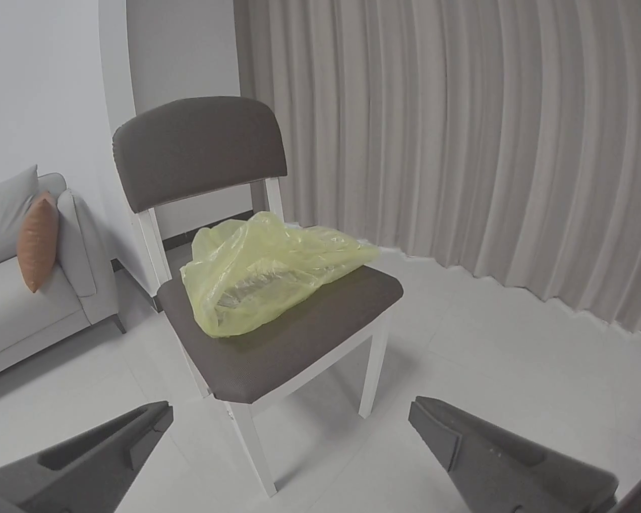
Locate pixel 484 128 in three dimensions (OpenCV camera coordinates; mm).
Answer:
(814, -627, 1119)

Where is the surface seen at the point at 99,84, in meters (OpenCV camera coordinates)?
(-0.832, -0.707, 0.689)

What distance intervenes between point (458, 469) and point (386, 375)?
825mm

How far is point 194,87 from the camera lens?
1572 millimetres

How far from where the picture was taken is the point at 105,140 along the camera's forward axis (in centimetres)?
80.5

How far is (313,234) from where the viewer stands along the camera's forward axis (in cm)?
45.0

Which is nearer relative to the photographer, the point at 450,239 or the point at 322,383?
the point at 322,383

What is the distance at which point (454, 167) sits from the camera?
4.106ft

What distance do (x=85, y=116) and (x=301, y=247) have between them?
1.39 meters

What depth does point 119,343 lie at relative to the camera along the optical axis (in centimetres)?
86.4

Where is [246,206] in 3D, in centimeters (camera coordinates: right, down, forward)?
(-64.1, -44.8, 221.9)

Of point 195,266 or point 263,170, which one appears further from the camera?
point 263,170

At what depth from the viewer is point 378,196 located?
5.092 ft

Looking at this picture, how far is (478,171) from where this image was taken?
47.87 inches

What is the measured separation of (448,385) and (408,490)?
0.37m

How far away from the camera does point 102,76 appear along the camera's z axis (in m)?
0.66

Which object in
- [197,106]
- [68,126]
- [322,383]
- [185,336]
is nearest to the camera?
[185,336]

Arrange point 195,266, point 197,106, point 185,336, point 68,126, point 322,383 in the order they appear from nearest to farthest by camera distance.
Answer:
1. point 195,266
2. point 185,336
3. point 197,106
4. point 322,383
5. point 68,126

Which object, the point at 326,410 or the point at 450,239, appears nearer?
the point at 326,410

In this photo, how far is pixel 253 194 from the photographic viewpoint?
219.4 centimetres

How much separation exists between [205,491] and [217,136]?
2.749 ft

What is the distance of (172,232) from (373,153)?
1517 mm

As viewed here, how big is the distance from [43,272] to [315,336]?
0.92 metres
